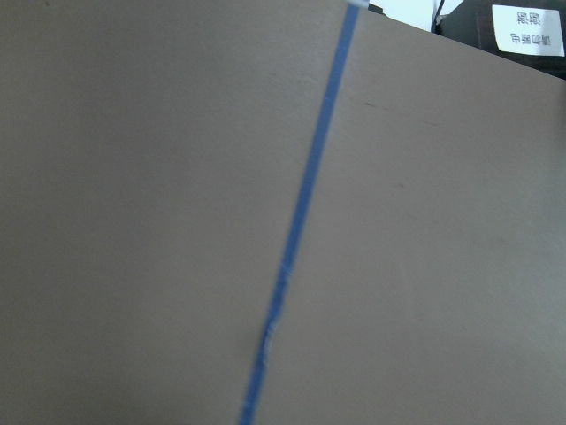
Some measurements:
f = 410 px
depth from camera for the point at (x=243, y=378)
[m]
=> about 0.293 m
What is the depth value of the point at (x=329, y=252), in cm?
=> about 31.4 cm
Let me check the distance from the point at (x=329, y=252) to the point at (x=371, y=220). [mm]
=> about 44 mm
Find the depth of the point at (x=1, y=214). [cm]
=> about 27.1 cm
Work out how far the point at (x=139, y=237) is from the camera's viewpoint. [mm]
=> about 287 mm
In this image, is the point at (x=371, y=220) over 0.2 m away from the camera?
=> yes
